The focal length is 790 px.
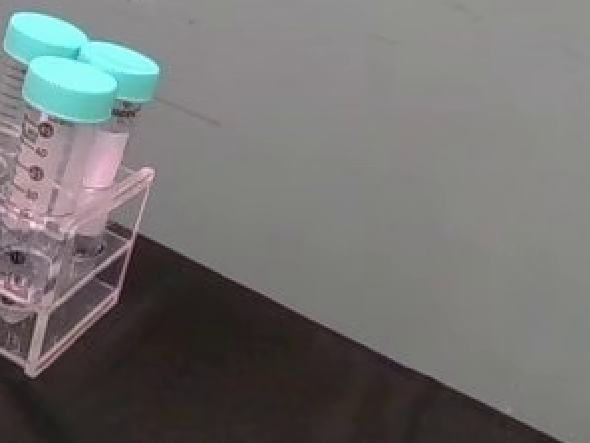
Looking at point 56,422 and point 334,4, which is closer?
point 56,422

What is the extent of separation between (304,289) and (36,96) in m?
0.493

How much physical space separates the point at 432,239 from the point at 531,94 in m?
0.150

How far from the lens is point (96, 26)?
70.8 centimetres

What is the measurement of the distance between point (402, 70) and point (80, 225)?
1.356ft

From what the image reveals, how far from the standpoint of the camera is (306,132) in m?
0.691

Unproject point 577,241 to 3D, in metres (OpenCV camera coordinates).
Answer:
(0.232, 0.016, 0.666)

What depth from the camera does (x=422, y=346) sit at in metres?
0.738

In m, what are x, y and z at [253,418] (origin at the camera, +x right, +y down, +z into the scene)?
(-0.019, 0.087, 0.350)

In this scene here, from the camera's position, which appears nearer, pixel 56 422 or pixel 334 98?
pixel 56 422

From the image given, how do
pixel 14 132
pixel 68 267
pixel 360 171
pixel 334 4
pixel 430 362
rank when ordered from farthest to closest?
pixel 430 362
pixel 360 171
pixel 334 4
pixel 14 132
pixel 68 267

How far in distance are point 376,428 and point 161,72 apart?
17.16 inches

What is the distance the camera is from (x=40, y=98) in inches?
10.90

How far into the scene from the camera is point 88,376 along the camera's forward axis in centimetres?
33.2

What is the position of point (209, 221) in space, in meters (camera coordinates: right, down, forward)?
(-0.083, 0.000, 0.750)

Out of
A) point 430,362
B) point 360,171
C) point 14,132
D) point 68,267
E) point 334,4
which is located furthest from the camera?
point 430,362

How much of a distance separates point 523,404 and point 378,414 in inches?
15.44

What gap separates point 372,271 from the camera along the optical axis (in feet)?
2.374

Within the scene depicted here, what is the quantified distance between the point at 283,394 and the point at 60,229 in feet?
0.454

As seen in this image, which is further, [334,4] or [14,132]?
[334,4]

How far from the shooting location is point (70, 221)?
0.294 meters

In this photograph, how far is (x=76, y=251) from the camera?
1.019 ft

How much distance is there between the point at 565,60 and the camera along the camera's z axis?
2.023 feet
